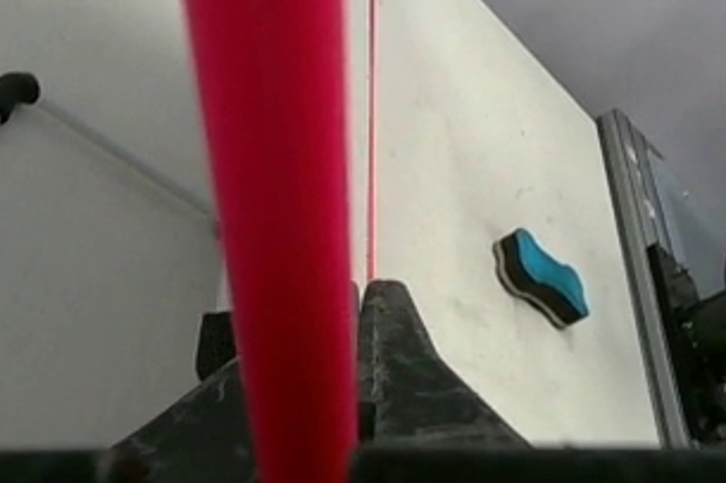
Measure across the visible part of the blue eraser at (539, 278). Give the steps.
Physical size: about 7.4 cm
Endpoints: (496, 243), (584, 315)
Apparent size = sqrt((584 - 496)^2 + (315 - 243)^2) = 114 px
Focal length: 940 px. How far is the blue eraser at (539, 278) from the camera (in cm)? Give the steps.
Depth = focal length * physical size / apparent size = 940 * 7.4 / 114 = 61.0 cm
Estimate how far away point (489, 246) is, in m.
0.573
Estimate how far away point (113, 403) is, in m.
0.297
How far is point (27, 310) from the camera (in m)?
0.291
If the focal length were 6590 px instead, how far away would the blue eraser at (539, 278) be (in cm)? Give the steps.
Depth = focal length * physical size / apparent size = 6590 * 7.4 / 114 = 427.8 cm
